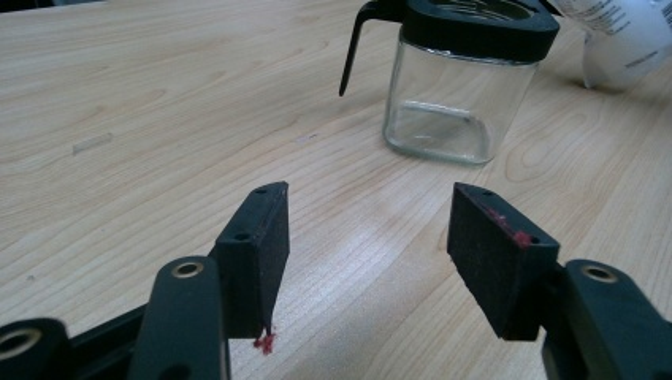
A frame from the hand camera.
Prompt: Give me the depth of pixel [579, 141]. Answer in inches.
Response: 9.5 in

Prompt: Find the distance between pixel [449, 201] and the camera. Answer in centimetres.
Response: 18.7 cm

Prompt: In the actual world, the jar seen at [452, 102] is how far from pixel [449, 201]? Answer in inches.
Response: 2.1 in

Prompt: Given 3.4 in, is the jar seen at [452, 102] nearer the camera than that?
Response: No

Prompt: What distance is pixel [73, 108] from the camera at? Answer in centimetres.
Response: 22.8 cm

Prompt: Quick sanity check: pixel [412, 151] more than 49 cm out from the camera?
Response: No

